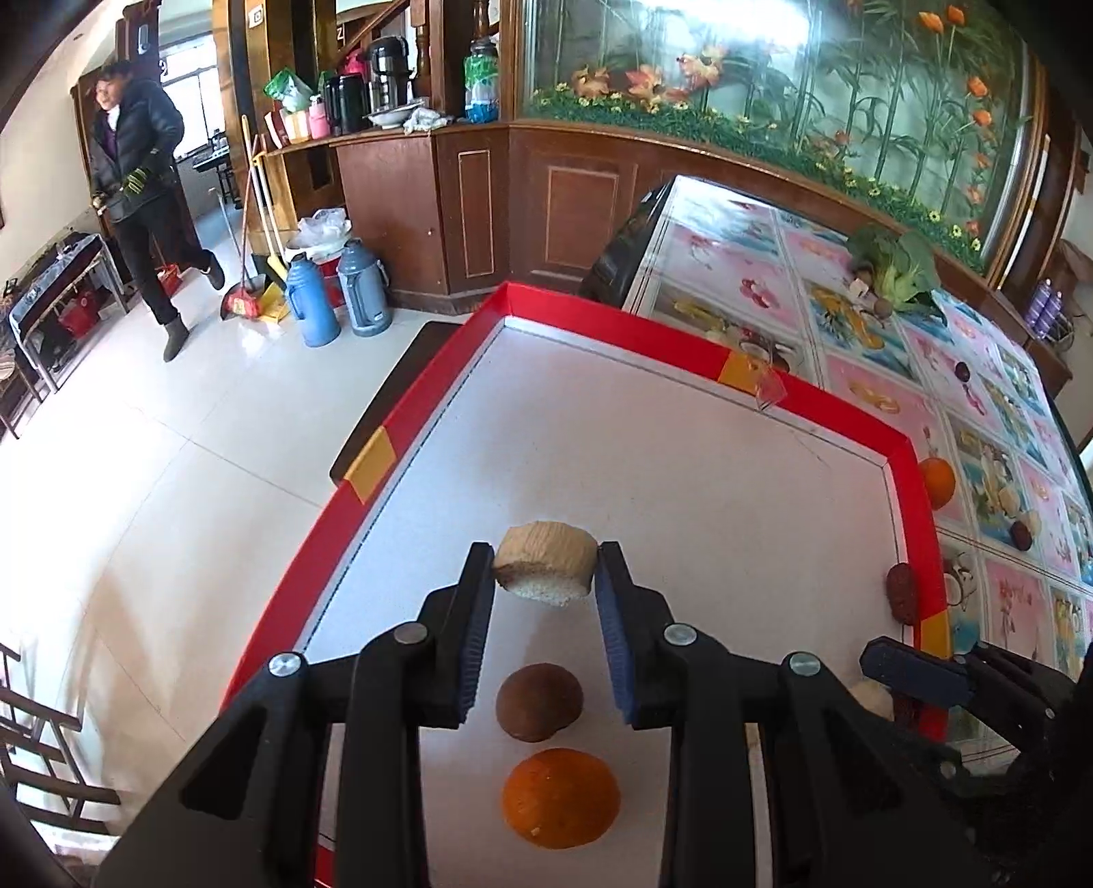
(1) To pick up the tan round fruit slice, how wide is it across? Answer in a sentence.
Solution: Edge to edge, the tan round fruit slice spans 2.6 centimeters.
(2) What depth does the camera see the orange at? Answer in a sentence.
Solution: From the viewpoint of this photo, the orange is 7.9 centimeters away.
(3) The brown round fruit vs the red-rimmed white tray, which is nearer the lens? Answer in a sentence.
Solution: Comparing the brown round fruit with the red-rimmed white tray, the nearer to the camera is the brown round fruit.
